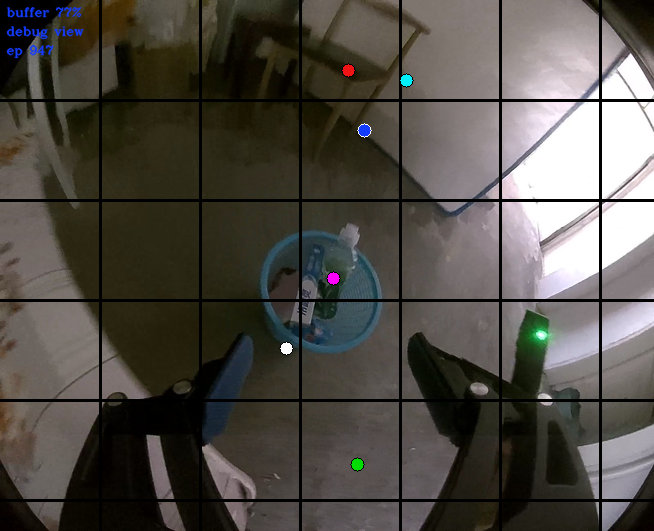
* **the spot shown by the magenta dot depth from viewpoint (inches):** 20.6
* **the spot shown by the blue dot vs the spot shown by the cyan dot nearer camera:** spot shown by the cyan dot
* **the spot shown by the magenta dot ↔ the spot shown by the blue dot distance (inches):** 38.3
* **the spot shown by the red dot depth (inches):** 23.4
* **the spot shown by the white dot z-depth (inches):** 24.6
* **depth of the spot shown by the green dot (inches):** 21.9
